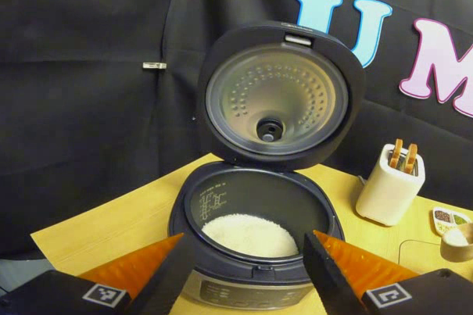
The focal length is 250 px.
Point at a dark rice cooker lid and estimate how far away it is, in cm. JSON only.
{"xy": [282, 76], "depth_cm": 33.1}
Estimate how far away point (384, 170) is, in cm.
48.6
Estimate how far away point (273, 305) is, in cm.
23.6
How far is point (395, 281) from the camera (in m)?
0.07
